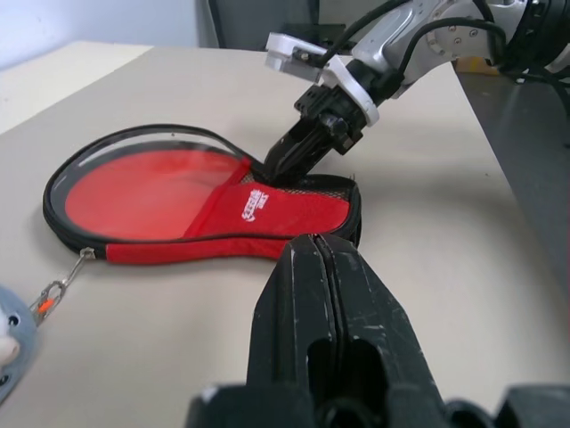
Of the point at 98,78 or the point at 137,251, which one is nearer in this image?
the point at 137,251

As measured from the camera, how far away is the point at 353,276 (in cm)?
7.2

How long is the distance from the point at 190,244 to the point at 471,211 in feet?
0.791

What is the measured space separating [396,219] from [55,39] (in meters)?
0.785

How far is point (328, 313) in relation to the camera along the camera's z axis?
6.3cm

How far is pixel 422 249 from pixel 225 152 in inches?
8.38

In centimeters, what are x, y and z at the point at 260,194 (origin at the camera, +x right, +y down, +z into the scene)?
(-2.0, -1.7, 28.6)

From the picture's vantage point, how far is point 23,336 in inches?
8.05

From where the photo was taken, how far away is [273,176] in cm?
32.3

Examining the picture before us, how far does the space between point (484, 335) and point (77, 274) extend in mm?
282

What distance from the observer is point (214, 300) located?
0.239 meters

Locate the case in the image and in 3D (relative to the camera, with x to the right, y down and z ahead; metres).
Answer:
(150, 192), at (-0.122, -0.022, 0.317)

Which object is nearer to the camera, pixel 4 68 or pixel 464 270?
pixel 464 270

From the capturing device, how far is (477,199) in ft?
1.049

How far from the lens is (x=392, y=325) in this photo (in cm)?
6.3

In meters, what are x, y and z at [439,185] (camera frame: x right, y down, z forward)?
(0.148, -0.029, 0.334)

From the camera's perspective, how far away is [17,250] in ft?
0.892
